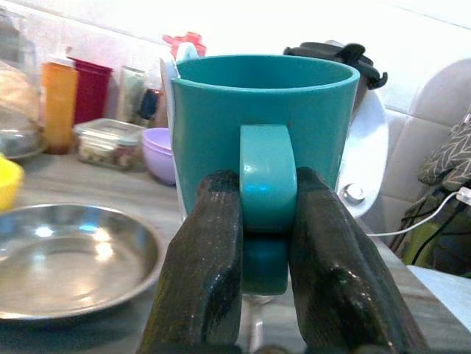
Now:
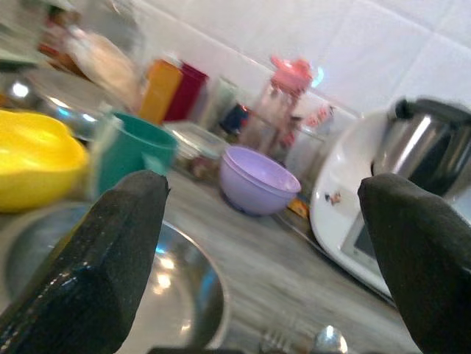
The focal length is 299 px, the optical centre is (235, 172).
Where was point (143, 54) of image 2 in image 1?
[35, 61]
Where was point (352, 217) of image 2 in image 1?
hidden
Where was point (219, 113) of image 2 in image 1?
[134, 103]
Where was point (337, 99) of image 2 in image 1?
hidden
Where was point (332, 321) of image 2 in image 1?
hidden
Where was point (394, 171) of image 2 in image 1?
hidden
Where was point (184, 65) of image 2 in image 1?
[80, 62]
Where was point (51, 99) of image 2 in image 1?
out of view
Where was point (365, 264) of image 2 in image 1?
hidden
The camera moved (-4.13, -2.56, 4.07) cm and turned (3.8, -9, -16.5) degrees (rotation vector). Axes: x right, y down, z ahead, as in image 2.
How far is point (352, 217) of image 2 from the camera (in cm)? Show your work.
Same point in image 1: hidden, so can't triangulate
Estimated depth ≈ 46.8 cm
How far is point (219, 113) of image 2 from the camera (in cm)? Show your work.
Same point in image 1: (134, 103)
Lens distortion: small
Without the rotation = (134, 103) rotated by (-3.8, 9, 16.5) degrees = (204, 107)
Shift in x = 204 - 219 = -15 px
Pixels from centre = 204 - 235 = -31 px
Depth = (focal length · move right - pixels from centre · move ahead) / shift = (299 · (-4.13) - (-31) · 4.07) / (-15) = (-1234.87 - (-126.17)) / (-15) = -1108.7 / (-15) = 73.9 cm
